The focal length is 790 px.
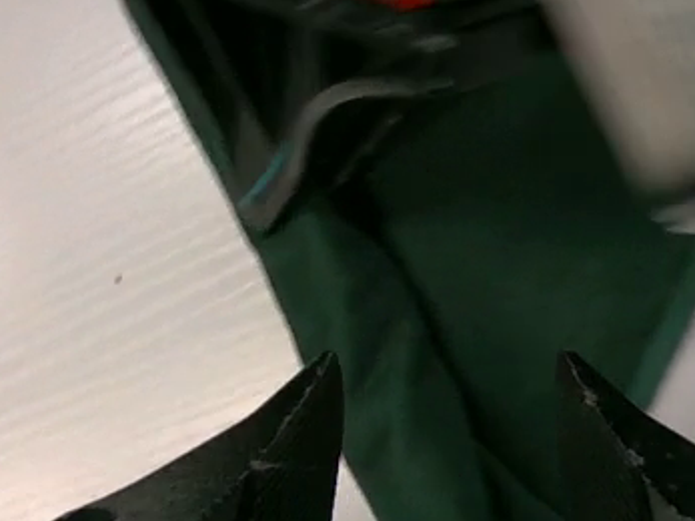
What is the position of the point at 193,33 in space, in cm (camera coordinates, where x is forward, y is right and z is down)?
(18.7, -3.5, -5.2)

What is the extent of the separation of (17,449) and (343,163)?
15.2 cm

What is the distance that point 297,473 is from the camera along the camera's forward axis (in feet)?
0.357

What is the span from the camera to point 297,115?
16.2 cm

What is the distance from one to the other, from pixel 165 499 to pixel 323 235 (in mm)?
149

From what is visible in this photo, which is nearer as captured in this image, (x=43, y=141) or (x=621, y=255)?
(x=621, y=255)

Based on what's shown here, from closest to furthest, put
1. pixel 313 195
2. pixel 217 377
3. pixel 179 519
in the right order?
pixel 179 519 → pixel 313 195 → pixel 217 377

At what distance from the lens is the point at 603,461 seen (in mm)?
104

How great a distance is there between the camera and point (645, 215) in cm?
21.9

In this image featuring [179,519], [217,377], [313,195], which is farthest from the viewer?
[217,377]

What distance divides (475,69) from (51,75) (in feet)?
0.591

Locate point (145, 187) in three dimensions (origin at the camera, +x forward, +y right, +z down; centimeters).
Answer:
(25.7, -6.3, -2.3)

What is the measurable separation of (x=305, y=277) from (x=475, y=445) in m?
0.071

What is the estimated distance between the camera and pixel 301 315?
0.238m

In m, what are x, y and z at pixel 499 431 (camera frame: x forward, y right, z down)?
(0.233, 0.046, 0.052)

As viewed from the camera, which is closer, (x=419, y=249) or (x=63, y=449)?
(x=419, y=249)

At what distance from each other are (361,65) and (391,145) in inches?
3.97

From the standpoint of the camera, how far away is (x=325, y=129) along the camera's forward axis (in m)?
0.175

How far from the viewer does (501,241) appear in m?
0.229

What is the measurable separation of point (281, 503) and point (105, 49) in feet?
0.646

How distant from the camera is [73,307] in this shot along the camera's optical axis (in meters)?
0.265

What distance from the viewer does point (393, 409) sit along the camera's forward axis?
0.741ft

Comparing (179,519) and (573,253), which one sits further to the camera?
(573,253)
